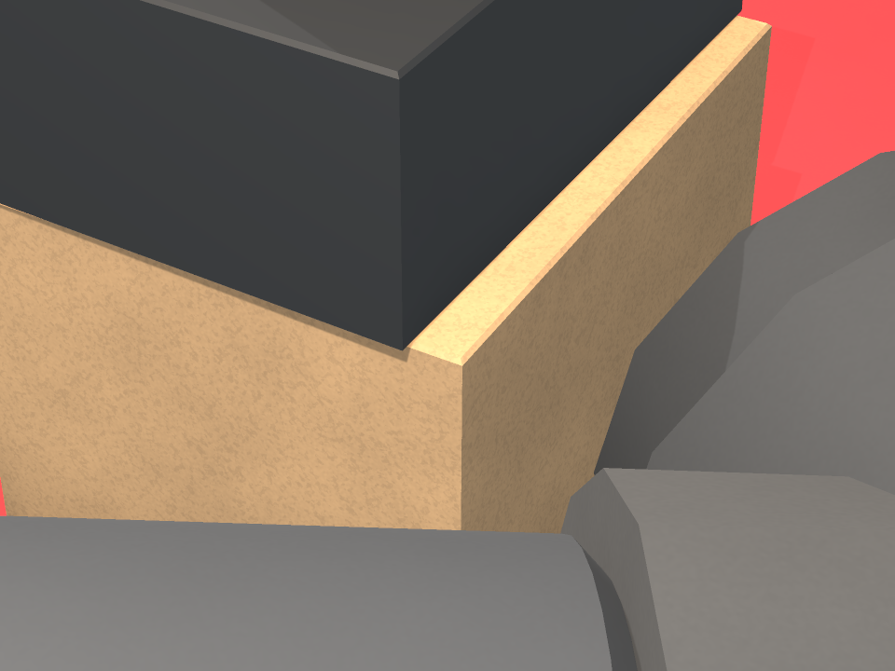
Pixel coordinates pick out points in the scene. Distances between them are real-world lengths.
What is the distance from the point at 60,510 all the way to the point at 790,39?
289mm

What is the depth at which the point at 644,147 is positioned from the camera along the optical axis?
408 millimetres

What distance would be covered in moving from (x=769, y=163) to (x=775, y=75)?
4.7 cm

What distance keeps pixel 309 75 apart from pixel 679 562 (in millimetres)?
167

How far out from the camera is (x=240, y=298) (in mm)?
374

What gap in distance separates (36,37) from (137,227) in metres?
0.037

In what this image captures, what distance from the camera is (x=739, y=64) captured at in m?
0.436

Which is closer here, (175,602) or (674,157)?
(175,602)

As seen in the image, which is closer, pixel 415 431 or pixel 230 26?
pixel 230 26

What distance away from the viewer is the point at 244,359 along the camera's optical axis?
382 mm

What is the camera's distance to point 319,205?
1.140 feet

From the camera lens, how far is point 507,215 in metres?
0.376

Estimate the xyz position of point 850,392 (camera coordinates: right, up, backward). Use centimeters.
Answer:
(4.0, -0.6, -21.0)

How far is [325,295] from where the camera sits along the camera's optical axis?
1.175ft

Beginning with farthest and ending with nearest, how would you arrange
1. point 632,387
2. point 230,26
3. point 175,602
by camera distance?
point 230,26
point 632,387
point 175,602

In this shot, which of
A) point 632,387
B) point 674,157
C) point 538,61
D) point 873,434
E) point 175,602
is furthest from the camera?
point 674,157

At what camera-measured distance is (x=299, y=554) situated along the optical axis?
0.623ft

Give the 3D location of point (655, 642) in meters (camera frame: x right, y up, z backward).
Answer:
(0.017, -0.026, -0.177)

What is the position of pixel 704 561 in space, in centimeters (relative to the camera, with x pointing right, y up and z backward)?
(2.2, -1.9, -18.3)

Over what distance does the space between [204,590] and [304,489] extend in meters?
0.211

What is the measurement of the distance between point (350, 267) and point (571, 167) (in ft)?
0.202

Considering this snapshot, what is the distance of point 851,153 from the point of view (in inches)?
22.69

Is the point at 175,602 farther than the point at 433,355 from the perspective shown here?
No
